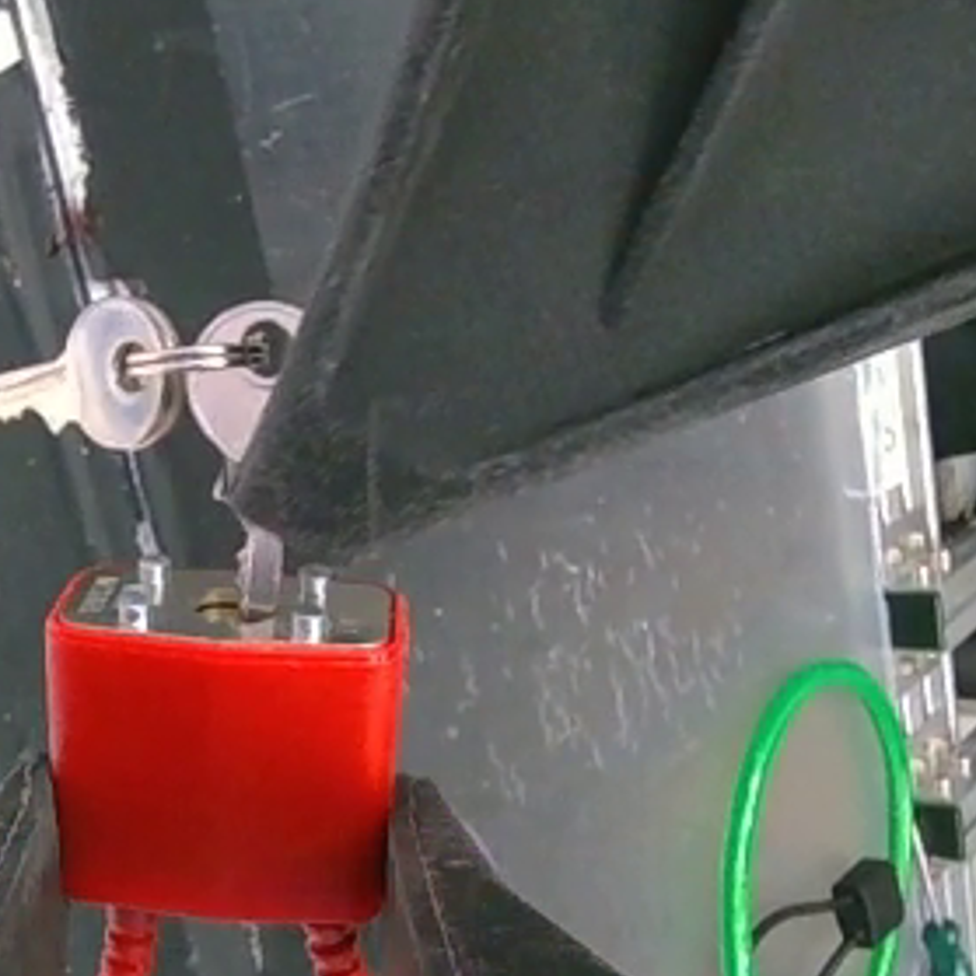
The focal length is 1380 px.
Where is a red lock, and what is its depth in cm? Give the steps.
Location: (225, 746)
Endpoints: (49, 737), (395, 751)
Span in pixels = √((395 - 49)² + (751 - 737)²) = 346 px
Actual span ≈ 3.2 cm
Depth = focal length · actual span / span in pixels = 1380 · 3.2 / 346 = 12.8 cm
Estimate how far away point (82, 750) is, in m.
0.127
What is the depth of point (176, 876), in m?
0.131
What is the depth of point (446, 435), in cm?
11.6
